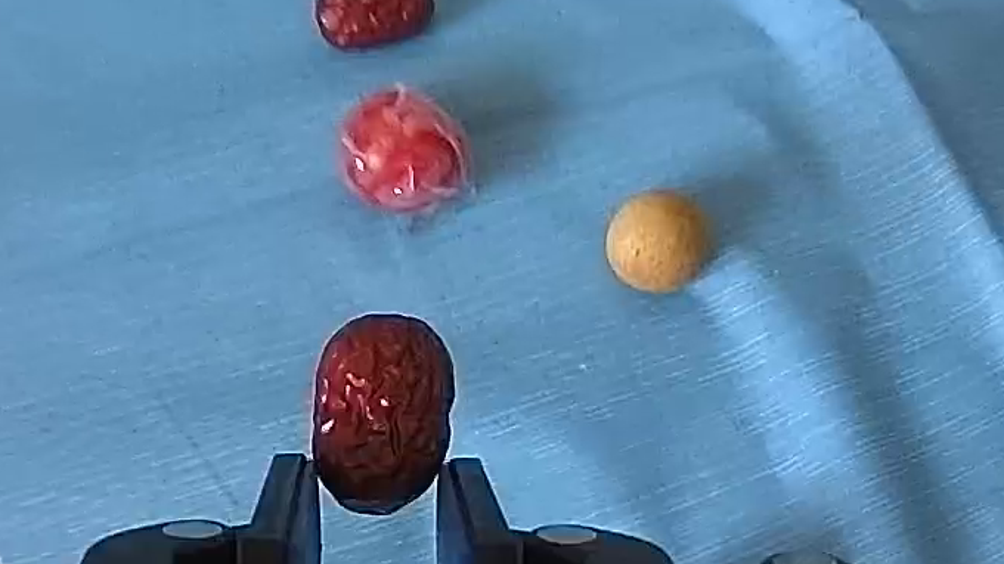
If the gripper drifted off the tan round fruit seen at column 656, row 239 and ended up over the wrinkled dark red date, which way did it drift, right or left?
left

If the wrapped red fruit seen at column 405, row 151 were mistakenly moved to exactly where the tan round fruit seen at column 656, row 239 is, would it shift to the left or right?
right

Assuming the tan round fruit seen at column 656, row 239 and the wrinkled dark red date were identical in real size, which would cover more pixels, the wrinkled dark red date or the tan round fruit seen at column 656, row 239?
the wrinkled dark red date

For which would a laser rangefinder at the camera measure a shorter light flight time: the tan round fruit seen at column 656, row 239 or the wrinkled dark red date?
the wrinkled dark red date

